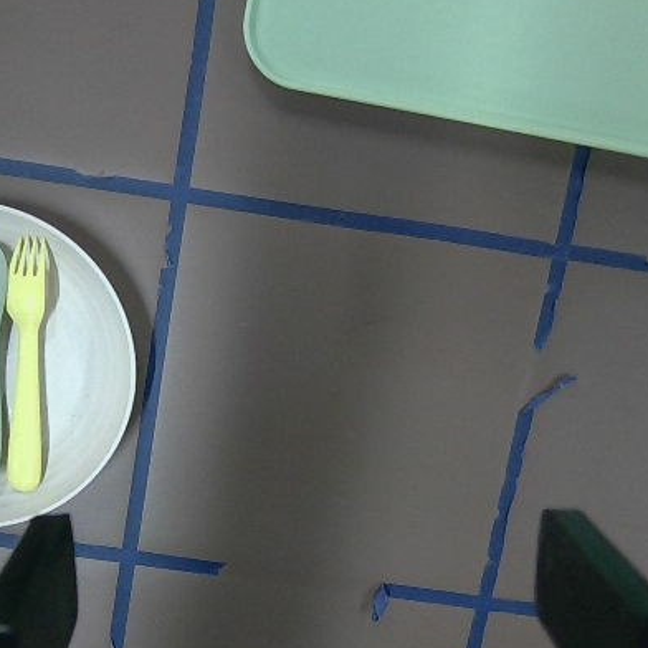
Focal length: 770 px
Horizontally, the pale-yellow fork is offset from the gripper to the left.
